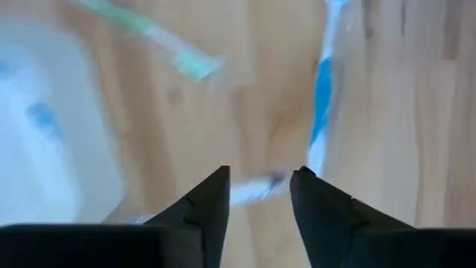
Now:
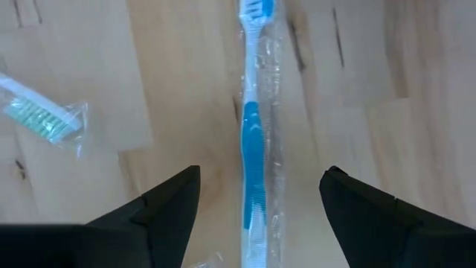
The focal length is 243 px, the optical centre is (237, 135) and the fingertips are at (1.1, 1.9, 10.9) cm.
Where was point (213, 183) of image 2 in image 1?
[293, 115]
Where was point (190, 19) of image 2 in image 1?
out of view
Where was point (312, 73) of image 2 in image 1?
[376, 39]
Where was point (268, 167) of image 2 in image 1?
[332, 108]
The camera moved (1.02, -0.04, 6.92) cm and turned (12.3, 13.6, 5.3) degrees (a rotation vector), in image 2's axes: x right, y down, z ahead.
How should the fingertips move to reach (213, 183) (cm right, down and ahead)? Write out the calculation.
Match in image 1: (293, 115)
Lens distortion: small
With the camera's turn undone = (293, 115) rotated by (-12.3, -13.6, -5.3) degrees = (235, 165)
Disparity in x = 235 - 213 = 22 px
Pixels from centre = 235 - 237 = -2 px
Depth = (focal length · move right - pixels from centre · move ahead) / disparity = (243 · 1.02 - (-2) · 6.92) / 22 = (247.86 - (-13.84)) / 22 = 261.7 / 22 = 11.9 cm
Right of the camera = (x - centre x) · depth / focal length = (213 - 237) · 11.9 / 243 = -1.2 cm
Down from the camera = (y - centre y) · depth / focal length = (183 - 135) · 11.9 / 243 = 2.4 cm
Offset = (right, down, depth) - fingertips = (-1.2, 2.4, 11.9) - (1.1, 1.9, 10.9) = (-2.3, 0.5, 1.0) cm
Is that point where the fingertips would close? maybe
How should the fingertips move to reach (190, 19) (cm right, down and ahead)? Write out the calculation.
Match in image 1: out of view, so can't triangulate
Depth by eye ≈ 11.9 cm
Right of the camera = (x - centre x) · depth / focal length = (190 - 237) · 11.9 / 243 = -2.3 cm
Down from the camera = (y - centre y) · depth / focal length = (19 - 135) · 11.9 / 243 = -5.7 cm
Offset = (right, down, depth) - fingertips = (-2.3, -5.7, 11.9) - (1.1, 1.9, 10.9) = (-3.4, -7.6, 1.0) cm
Is that point where the fingertips would close? no
